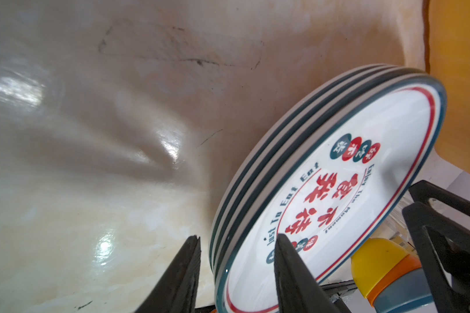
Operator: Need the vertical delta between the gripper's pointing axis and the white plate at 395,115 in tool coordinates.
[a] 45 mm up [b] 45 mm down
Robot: a
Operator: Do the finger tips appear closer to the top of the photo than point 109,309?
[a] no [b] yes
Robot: b
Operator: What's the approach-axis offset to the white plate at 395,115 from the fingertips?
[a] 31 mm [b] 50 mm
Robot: b
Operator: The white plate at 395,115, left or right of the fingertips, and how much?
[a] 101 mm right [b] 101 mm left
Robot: a
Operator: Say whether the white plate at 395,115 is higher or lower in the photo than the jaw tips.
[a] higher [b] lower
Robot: a
